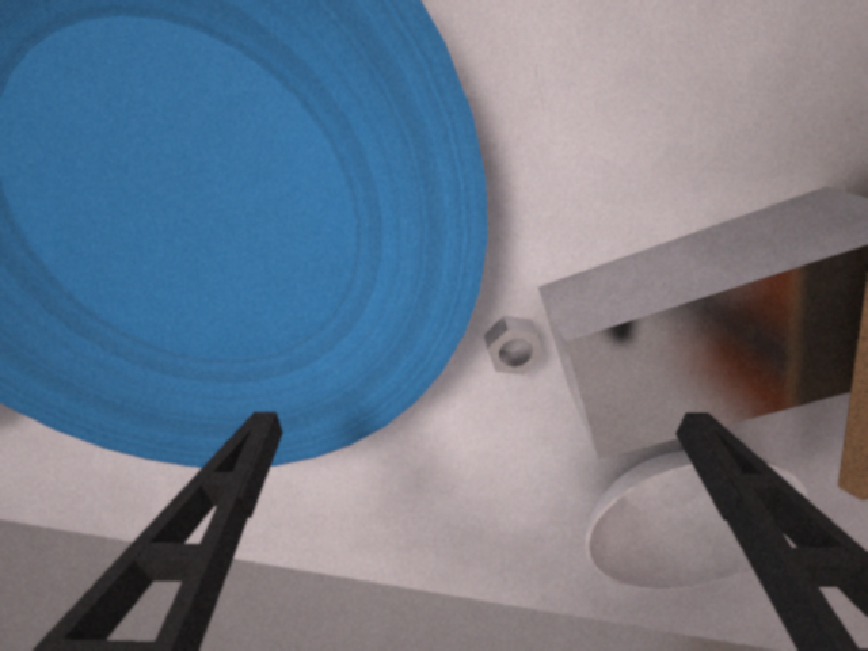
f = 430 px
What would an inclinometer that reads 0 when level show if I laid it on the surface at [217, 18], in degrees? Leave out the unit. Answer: 23
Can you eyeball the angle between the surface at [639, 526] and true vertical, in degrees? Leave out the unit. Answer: 55
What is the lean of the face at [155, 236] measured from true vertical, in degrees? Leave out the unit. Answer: 90
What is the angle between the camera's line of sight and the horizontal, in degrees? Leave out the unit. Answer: 59
